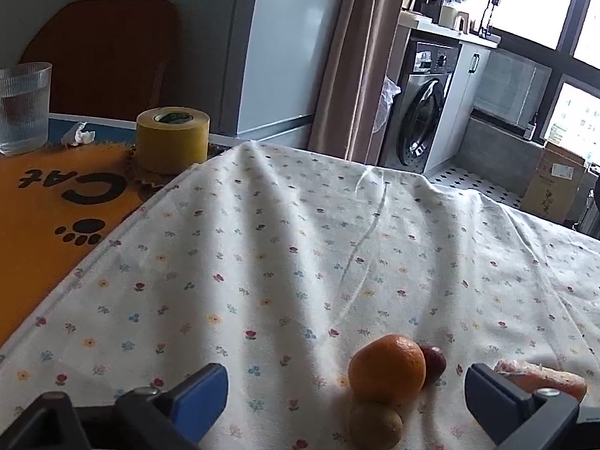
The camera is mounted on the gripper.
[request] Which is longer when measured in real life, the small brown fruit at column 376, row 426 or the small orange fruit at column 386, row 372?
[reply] The small orange fruit.
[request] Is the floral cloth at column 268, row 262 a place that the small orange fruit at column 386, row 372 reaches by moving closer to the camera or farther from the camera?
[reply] Farther.
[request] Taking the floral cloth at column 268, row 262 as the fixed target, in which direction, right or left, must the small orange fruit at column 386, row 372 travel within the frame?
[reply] Left.
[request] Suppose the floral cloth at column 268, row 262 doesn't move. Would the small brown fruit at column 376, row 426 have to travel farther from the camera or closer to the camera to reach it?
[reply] Farther.
